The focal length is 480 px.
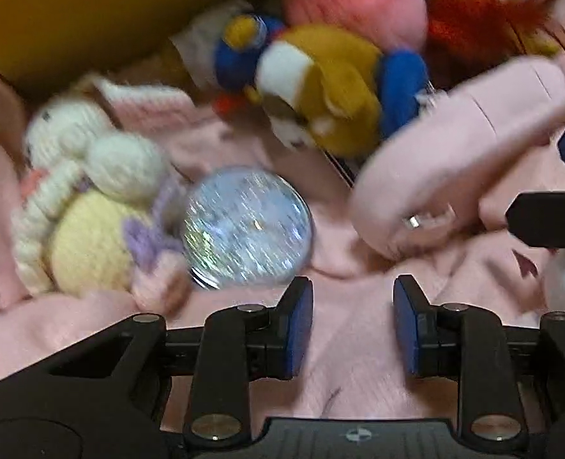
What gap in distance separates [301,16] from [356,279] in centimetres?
13.4

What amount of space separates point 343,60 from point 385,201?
2.47 inches

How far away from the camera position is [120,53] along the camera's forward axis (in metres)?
0.241

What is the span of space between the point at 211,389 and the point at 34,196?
136 millimetres

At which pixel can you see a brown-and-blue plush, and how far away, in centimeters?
[330,92], 18.9 centimeters

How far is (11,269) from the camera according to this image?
0.214 meters

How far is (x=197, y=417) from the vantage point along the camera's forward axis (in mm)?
69

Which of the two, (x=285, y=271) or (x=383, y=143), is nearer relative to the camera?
(x=383, y=143)

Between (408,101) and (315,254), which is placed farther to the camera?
(315,254)

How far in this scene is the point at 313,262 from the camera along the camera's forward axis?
246mm

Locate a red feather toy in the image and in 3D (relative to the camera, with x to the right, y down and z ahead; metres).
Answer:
(476, 24), at (0.107, -0.115, 0.234)

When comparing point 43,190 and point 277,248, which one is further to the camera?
point 277,248

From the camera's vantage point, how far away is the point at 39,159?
202 millimetres

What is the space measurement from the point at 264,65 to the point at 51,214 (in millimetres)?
112

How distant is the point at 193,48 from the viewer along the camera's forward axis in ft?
0.739

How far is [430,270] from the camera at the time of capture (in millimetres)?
213

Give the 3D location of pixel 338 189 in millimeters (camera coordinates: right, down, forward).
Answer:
(30, -21, 254)

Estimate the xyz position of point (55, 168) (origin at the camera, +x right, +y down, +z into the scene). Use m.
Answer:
(-0.099, -0.023, 0.188)

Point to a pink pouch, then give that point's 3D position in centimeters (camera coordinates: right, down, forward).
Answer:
(458, 143), at (7.2, -3.5, 18.6)

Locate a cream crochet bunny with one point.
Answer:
(94, 208)

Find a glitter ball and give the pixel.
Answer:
(246, 227)

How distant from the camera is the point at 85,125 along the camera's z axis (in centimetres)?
20.3
